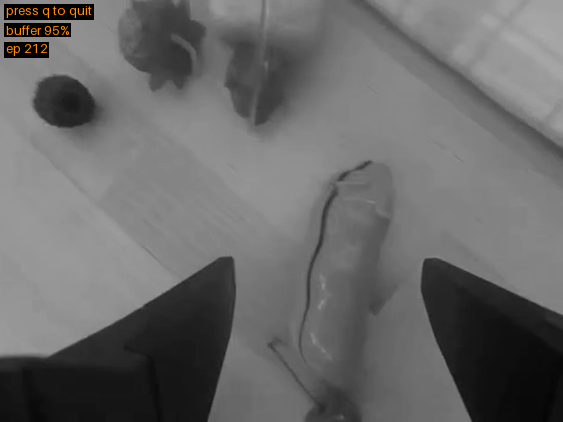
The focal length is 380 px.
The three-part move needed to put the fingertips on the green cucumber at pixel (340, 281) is 4 mm to the right, 19 mm down and 25 mm forward.
